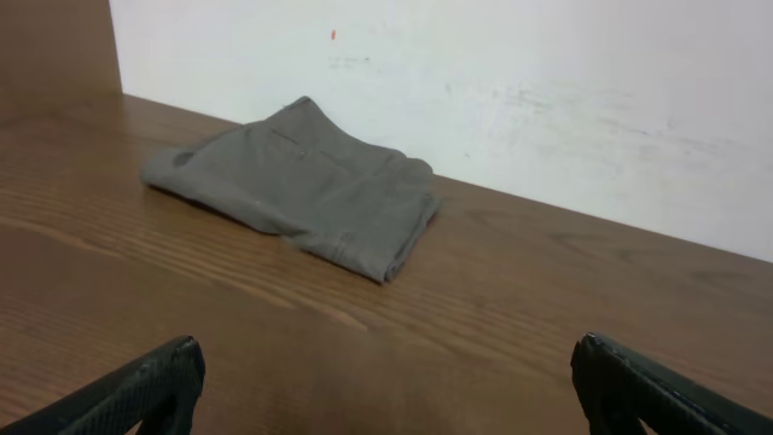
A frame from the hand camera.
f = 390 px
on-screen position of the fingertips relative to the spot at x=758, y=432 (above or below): above
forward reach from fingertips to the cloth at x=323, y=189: 34.4 centimetres
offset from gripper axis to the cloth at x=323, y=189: left: 7.5 centimetres, down: 9.4 centimetres
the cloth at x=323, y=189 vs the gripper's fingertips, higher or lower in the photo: higher
